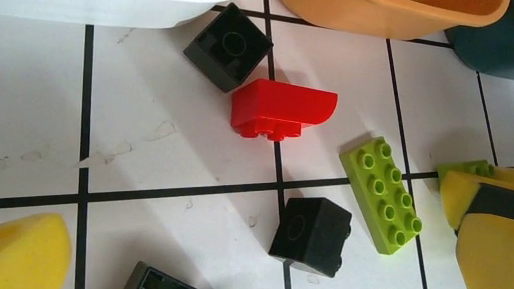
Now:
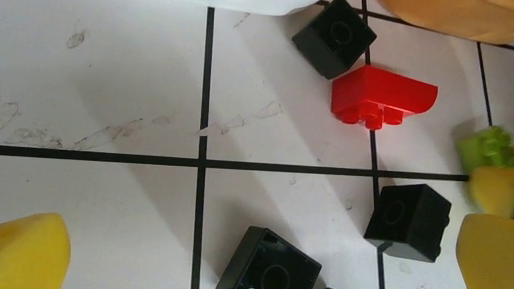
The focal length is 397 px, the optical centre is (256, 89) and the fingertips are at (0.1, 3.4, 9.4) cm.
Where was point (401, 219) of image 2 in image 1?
[302, 235]
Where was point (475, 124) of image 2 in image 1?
[383, 124]
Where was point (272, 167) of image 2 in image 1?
[165, 192]
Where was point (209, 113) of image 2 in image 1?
[90, 142]
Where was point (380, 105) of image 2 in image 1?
[275, 120]
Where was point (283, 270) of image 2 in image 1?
out of view
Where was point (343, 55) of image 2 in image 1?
[236, 68]
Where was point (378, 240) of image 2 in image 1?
[281, 257]
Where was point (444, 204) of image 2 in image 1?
[344, 215]
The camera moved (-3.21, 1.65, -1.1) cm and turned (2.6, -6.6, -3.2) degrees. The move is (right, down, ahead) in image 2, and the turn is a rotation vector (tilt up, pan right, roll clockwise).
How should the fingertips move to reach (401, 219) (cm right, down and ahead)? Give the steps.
Same point in image 1: (302, 235)
Lens distortion: small
Without the rotation = (302, 235) rotated by (-2.6, 6.6, 3.2) degrees = (341, 263)
Shift in x = 341 - 401 = -60 px
Pixels from centre = 341 - 256 = 85 px
Depth = (focal length · move right - pixels from centre · move ahead) / shift = (397 · (-3.21) - 85 · (-1.1)) / (-60) = (-1274.37 - (-93.5)) / (-60) = -1180.87 / (-60) = 19.7 cm
Right of the camera = (x - centre x) · depth / focal length = (401 - 256) · 19.7 / 397 = 7.2 cm
Down from the camera = (y - centre y) · depth / focal length = (219 - 89) · 19.7 / 397 = 6.5 cm
From the fingertips = (right, down, depth) - fingertips = (7.2, 6.5, 19.7) - (0.1, 3.4, 9.4) = (7.1, 3.1, 10.3) cm
Would closing now pinch that exact spot? no
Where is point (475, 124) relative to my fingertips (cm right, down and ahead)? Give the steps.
Same point in image 1: (383, 124)
Lens distortion: small
Without the rotation = (383, 124) rotated by (-2.6, 6.6, 3.2) degrees = (434, 153)
Shift in x = 434 - 475 = -41 px
Pixels from centre = 434 - 256 = 178 px
Depth = (focal length · move right - pixels from centre · move ahead) / shift = (397 · (-3.21) - 178 · (-1.1)) / (-41) = (-1274.37 - (-195.8)) / (-41) = -1078.57 / (-41) = 26.3 cm
Right of the camera ≈ 14.7 cm
Down from the camera ≈ 2.3 cm
From the fingertips = (right, down, depth) - fingertips = (14.7, 2.3, 26.3) - (0.1, 3.4, 9.4) = (14.6, -1.1, 16.9) cm
Would closing now pinch that exact spot? no
